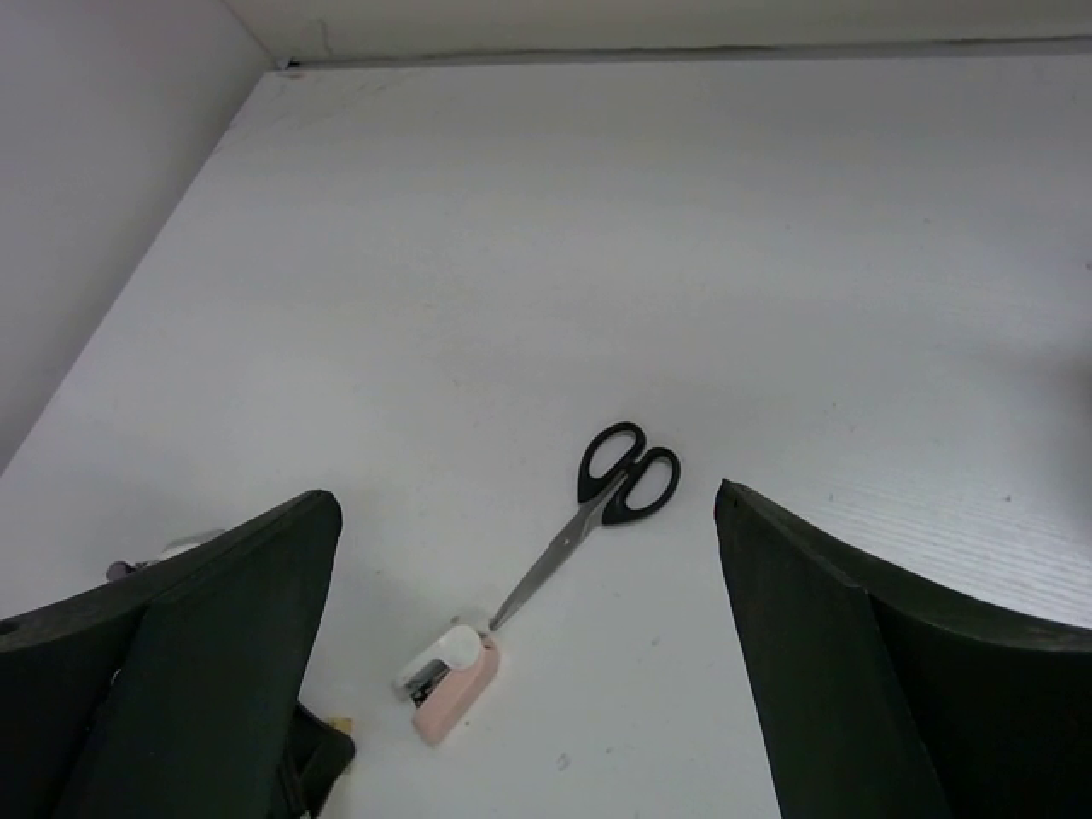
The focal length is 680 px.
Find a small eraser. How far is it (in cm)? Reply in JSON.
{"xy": [456, 691], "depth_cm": 38.6}
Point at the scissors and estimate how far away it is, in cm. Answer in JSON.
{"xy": [601, 495], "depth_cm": 42.5}
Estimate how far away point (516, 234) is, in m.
0.552
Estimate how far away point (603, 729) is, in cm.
37.2
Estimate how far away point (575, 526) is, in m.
0.424
